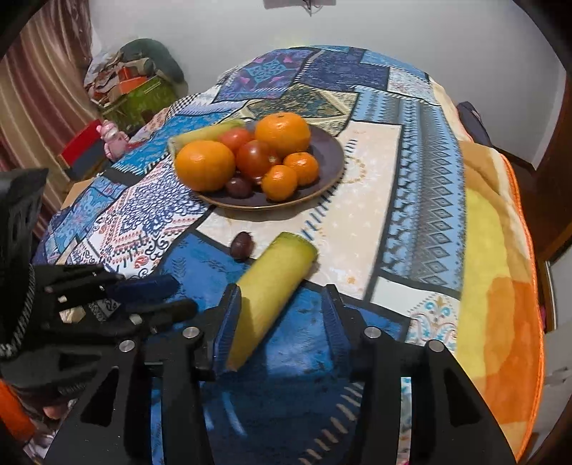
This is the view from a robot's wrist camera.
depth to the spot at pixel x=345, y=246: 0.19 metres
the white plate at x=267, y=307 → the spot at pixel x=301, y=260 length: no white plate in view
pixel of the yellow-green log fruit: x=268, y=297
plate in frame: yep
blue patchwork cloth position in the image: x=411, y=186
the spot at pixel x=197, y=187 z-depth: 0.21 metres
